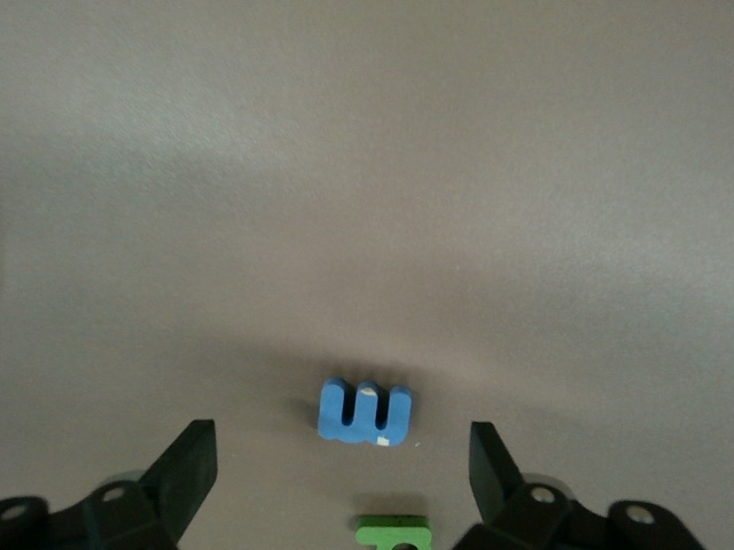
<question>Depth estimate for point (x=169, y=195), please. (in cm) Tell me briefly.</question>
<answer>It's 17.7 cm away.</answer>
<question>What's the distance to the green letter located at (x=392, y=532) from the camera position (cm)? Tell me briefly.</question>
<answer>About 18.6 cm from the camera.</answer>
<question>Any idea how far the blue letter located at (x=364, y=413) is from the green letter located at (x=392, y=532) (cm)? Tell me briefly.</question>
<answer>Roughly 5.5 cm in a straight line.</answer>
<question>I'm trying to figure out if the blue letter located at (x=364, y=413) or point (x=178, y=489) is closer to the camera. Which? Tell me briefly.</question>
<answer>That would be point (x=178, y=489).</answer>
